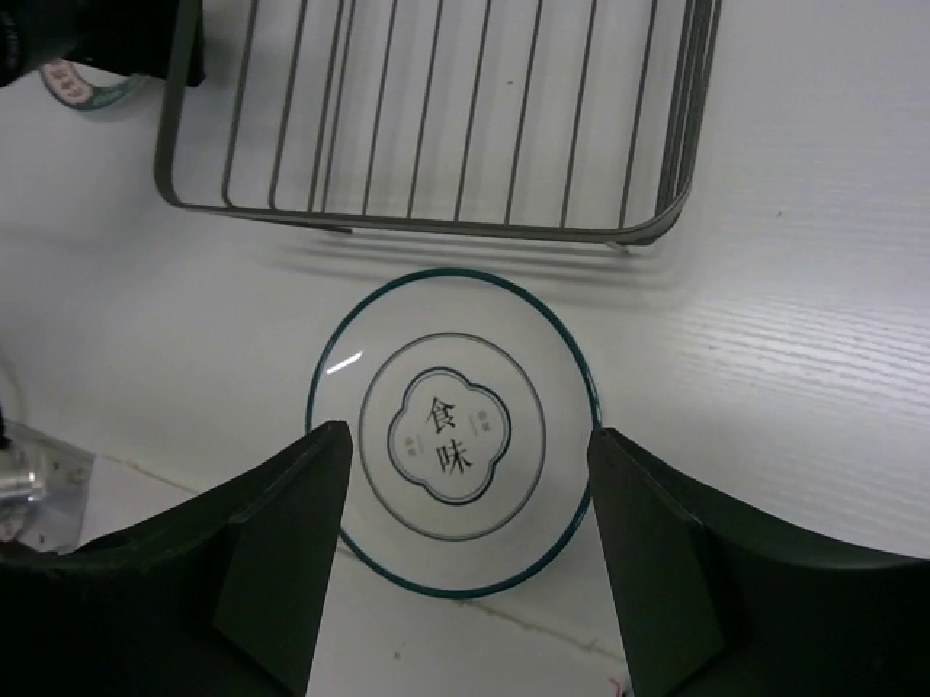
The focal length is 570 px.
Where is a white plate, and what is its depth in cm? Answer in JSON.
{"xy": [457, 378], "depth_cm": 32.2}
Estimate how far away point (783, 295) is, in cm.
26.4
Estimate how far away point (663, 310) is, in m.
0.285
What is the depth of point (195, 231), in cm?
41.6
